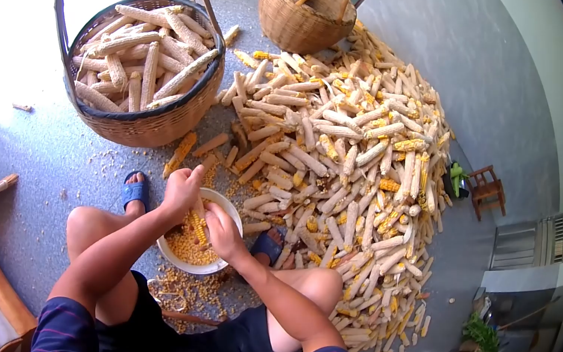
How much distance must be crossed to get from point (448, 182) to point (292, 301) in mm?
1855

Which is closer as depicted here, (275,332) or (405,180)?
(275,332)

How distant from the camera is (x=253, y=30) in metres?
1.140

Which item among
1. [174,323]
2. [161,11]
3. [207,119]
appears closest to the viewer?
[161,11]

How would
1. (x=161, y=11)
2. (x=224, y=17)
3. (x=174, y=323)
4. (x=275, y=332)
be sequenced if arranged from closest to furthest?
(x=275, y=332)
(x=161, y=11)
(x=174, y=323)
(x=224, y=17)

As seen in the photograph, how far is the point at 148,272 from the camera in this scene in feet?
2.324

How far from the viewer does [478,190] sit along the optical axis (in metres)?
1.978

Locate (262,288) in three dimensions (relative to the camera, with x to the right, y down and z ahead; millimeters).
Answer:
(-32, 210, 389)

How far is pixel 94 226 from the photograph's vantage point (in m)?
0.304

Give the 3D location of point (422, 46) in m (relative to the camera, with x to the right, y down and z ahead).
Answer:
(1.192, -1.042, 1.405)

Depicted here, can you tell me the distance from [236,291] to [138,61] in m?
0.875

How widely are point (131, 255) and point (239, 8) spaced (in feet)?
4.733

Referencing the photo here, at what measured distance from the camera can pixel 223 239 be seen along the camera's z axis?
1.291 ft

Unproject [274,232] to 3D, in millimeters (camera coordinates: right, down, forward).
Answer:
(-28, 229, 915)

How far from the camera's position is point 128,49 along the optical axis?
44.7 centimetres

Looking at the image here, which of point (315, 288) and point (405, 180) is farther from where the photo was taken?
point (405, 180)

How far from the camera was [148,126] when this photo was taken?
0.487 metres

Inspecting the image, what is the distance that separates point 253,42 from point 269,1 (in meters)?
0.306

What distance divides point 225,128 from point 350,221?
0.649 meters

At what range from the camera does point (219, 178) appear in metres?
0.899

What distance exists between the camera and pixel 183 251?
0.658m

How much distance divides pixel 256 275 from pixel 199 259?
14.25 inches

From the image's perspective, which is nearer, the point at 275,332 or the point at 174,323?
the point at 275,332
